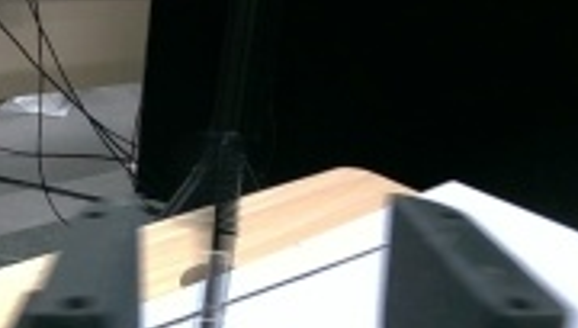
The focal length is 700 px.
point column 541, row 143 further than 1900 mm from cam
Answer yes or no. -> no
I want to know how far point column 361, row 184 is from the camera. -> The depth is 590 mm.
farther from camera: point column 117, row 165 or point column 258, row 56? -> Point column 117, row 165, I'd say.
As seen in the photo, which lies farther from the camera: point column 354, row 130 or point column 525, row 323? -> My answer is point column 354, row 130.
